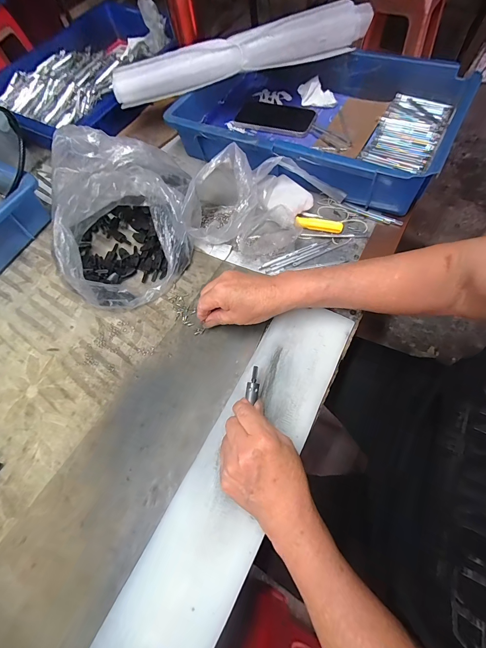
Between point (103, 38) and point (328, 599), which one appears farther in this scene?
point (103, 38)

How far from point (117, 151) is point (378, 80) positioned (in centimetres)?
45.5

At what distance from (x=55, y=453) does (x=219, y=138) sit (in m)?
0.48

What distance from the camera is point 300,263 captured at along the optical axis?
425 millimetres

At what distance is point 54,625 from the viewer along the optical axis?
0.928 feet

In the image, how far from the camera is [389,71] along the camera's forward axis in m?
0.49

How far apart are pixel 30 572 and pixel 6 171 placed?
20.35 inches

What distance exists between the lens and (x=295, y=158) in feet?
1.39

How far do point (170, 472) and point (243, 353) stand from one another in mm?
152

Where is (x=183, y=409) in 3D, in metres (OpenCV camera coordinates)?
(-0.068, 0.099, 0.358)

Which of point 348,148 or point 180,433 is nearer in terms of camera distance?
point 180,433

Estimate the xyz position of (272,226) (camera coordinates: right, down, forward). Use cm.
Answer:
(4.4, -14.5, 44.5)

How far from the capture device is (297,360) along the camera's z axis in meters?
0.36

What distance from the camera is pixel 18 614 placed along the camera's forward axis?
11.44 inches

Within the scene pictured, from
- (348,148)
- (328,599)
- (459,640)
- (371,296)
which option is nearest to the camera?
(459,640)

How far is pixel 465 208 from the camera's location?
113.6cm

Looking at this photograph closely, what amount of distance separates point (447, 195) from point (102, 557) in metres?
1.51

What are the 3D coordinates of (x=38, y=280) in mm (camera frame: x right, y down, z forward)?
(-307, -65, 464)

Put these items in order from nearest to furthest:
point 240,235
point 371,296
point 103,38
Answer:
point 371,296 → point 240,235 → point 103,38

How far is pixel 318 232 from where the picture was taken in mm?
441

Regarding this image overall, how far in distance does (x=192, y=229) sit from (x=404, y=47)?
1.54 metres

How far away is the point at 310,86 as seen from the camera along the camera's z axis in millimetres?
555

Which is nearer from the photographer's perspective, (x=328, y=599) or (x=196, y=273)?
(x=328, y=599)
